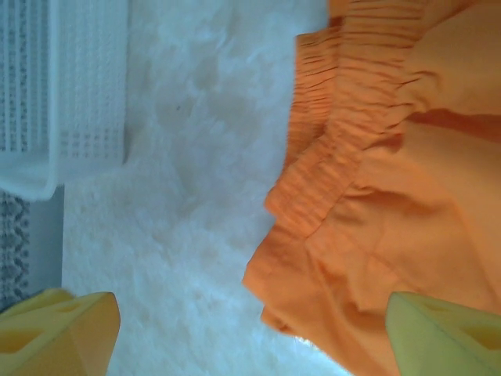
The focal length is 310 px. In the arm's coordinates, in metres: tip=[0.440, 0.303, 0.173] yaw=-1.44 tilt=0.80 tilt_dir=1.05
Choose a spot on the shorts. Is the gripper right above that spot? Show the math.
Shorts: pixel (391, 197)
Spot straight below the gripper: (370, 251)
Error right in the image ≈ 0.011 m
Error up in the image ≈ 0.032 m
Image right, in the arm's axes = (cos(yaw), sin(yaw)) = (cos(-1.44), sin(-1.44)) = (0.130, -0.991)
Image up, in the arm's axes = (-sin(yaw), cos(yaw)) = (0.991, 0.130)
Move = error right × image right + error up × image up = 0.011 × (0.130, -0.991) + 0.032 × (0.991, 0.130) = (0.033, -0.007) m
Target = tip + move = (0.440, 0.303) + (0.033, -0.007) = (0.473, 0.296) m
Distance to move = √(0.033² + (-0.007)²) = 0.034 m
Lined up (within 0.02 m)? 0.034 ≥ 0.02, so no
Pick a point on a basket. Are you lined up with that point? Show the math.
Basket: pixel (63, 85)
Spot straight below the gripper: (370, 251)
Error right in the image ≈ -0.297 m
Error up in the image ≈ 0.147 m
Image right, in the arm's axes = (cos(yaw), sin(yaw)) = (cos(-1.44), sin(-1.44)) = (0.130, -0.991)
Image up, in the arm's axes = (-sin(yaw), cos(yaw)) = (0.991, 0.130)
Move = error right × image right + error up × image up = -0.297 × (0.130, -0.991) + 0.147 × (0.991, 0.130) = (0.107, 0.313) m
Target = tip + move = (0.440, 0.303) + (0.107, 0.313) = (0.547, 0.616) m
Distance to move = √(0.107² + 0.313²) = 0.331 m
Lined up (within 0.02 m)? 0.331 ≥ 0.02, so no
